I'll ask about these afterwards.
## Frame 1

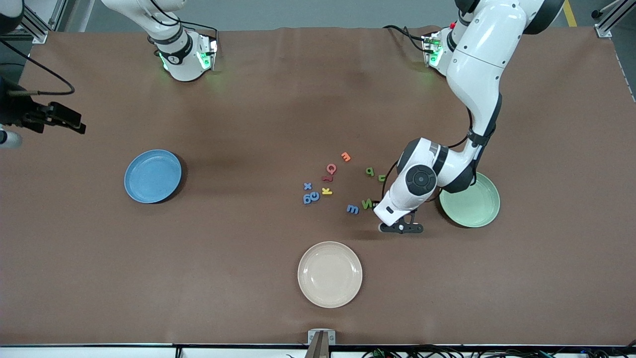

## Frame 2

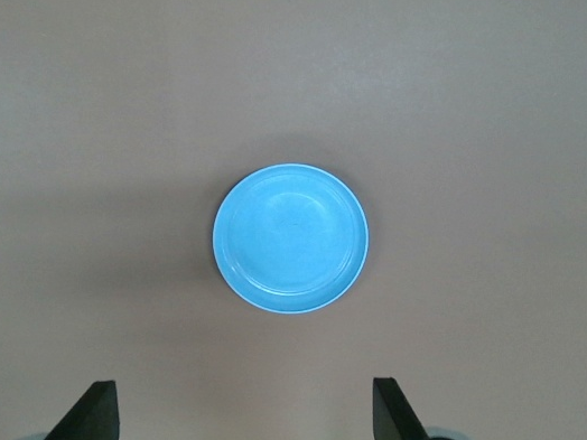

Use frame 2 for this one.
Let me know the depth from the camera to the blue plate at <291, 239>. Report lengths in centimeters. 56.9
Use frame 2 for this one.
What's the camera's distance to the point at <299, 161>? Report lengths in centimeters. 55.3
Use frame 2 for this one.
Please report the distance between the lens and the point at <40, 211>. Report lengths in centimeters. 55.5
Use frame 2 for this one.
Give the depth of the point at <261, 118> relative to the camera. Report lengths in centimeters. 54.0
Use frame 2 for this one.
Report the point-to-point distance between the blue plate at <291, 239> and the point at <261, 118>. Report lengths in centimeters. 15.9
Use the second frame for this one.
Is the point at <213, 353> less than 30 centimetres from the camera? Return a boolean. False
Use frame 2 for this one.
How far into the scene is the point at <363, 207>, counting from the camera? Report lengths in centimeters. 56.8
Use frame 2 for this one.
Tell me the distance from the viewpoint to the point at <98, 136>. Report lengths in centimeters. 53.7
